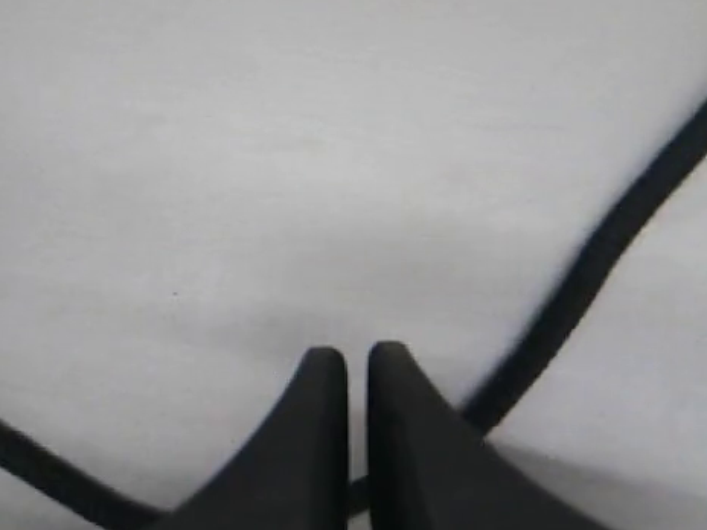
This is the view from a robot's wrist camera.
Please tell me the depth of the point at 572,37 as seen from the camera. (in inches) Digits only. 6.3
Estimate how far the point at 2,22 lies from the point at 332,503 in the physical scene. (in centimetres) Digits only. 14.2
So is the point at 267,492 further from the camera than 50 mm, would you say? Yes.
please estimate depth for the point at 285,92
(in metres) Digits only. 0.163
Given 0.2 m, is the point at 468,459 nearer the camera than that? Yes.
